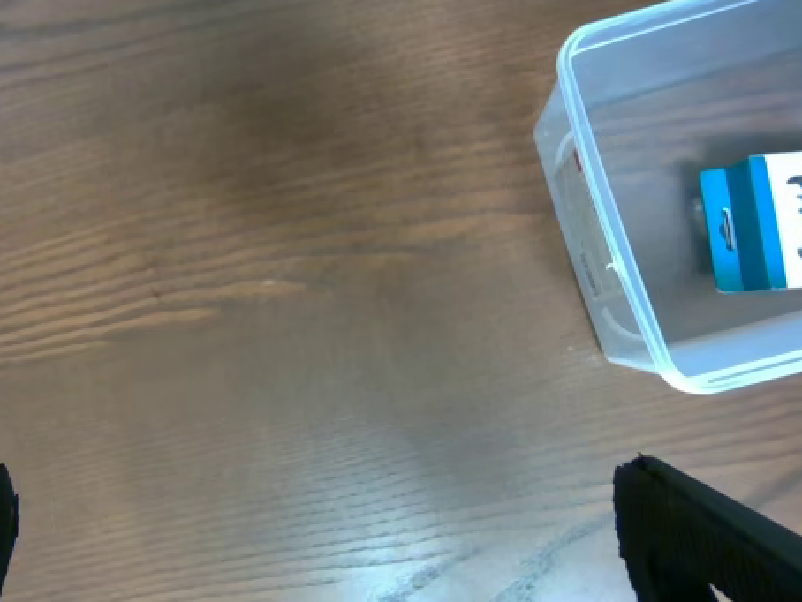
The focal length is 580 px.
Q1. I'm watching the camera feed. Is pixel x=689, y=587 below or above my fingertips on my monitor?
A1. Below.

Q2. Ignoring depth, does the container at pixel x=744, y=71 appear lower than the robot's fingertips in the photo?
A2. No.

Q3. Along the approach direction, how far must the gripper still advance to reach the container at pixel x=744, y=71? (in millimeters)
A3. 326 mm.

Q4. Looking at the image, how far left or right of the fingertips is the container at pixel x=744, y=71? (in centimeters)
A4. Right: 26.7 cm.

